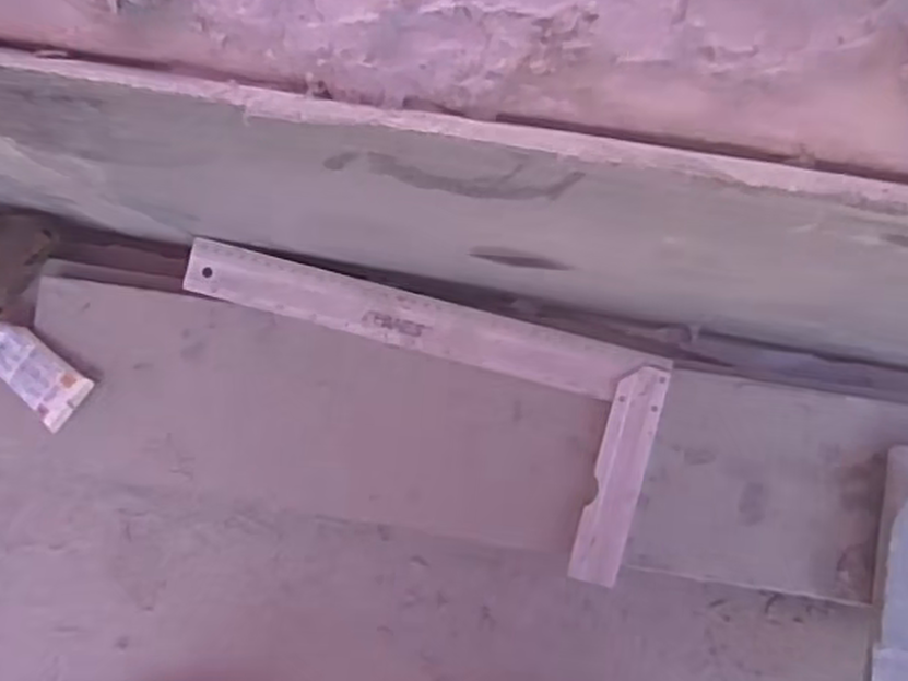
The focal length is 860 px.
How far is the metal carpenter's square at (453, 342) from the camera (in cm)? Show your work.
Opposite edges: (182, 286), (663, 413)
Actual size ≈ 35.5 cm
Apparent size = sqrt((663 - 182)^2 + (413 - 286)^2) = 497 px
Depth = focal length * actual size / apparent size = 860 * 35.5 / 497 = 61.4 cm
